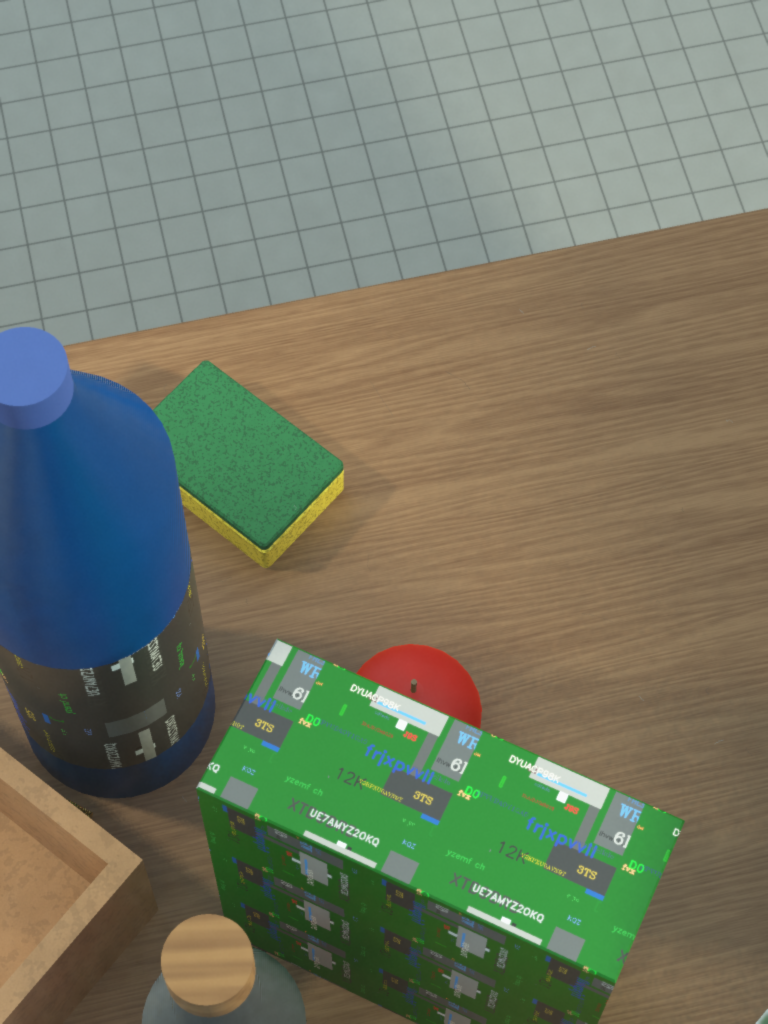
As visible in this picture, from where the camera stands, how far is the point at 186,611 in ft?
2.75

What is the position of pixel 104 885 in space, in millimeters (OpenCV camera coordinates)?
(-113, 152, 856)

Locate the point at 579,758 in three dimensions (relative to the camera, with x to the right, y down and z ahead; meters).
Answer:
(0.089, 0.112, 0.961)

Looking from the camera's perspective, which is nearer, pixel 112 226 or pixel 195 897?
pixel 195 897

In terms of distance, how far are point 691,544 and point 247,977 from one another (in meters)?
0.40

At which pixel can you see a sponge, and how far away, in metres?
[245,464], 0.996 metres

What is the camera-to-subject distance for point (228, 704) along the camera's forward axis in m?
0.97

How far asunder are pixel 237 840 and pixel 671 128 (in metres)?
1.26

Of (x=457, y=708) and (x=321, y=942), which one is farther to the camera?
(x=457, y=708)

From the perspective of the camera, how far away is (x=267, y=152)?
189.6 centimetres

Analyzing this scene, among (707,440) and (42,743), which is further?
(707,440)

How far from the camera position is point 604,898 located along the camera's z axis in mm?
731

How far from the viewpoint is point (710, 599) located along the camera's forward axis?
99.7cm

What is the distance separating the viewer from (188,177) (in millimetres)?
1883

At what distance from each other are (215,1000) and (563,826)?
14.1cm

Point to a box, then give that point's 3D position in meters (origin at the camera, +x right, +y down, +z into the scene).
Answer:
(423,853), at (0.014, 0.119, 0.737)

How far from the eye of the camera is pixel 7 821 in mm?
942

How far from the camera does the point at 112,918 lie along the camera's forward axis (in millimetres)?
874

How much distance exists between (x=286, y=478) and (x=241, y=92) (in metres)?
1.01
